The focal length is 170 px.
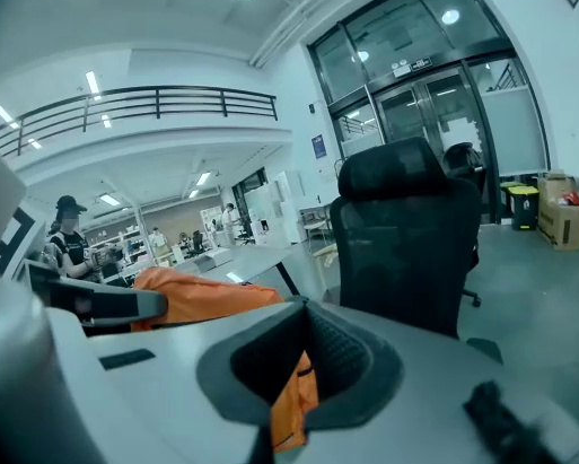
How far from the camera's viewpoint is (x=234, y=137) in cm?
293.9

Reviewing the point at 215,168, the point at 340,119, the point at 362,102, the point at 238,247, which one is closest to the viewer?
the point at 238,247

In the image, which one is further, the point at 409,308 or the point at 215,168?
the point at 215,168

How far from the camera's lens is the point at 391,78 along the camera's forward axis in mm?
1895

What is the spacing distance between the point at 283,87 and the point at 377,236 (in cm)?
446.9

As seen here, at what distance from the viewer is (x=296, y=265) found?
9.597 ft

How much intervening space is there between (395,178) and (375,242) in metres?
0.227

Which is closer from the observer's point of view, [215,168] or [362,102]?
[362,102]

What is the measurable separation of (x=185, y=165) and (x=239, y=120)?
6.154 feet

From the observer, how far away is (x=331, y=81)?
2790 mm

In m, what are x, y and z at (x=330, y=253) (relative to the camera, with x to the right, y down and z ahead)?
(0.264, 0.143, 1.094)

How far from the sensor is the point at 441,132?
5.771 ft

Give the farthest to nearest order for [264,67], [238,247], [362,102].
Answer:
[264,67]
[362,102]
[238,247]

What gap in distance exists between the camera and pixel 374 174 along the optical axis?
0.491 metres

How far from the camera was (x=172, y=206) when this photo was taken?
5.127 metres

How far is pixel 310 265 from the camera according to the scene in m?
2.731

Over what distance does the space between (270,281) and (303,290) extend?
0.607 meters

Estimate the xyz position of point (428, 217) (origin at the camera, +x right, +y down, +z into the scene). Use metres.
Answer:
(0.401, -0.038, 0.403)

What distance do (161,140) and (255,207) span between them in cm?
366.3

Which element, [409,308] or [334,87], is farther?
[334,87]

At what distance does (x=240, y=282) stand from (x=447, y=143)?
3.182 metres

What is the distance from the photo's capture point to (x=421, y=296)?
44.0 cm

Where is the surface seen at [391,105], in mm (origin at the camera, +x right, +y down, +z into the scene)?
(1697, -2151, 2167)
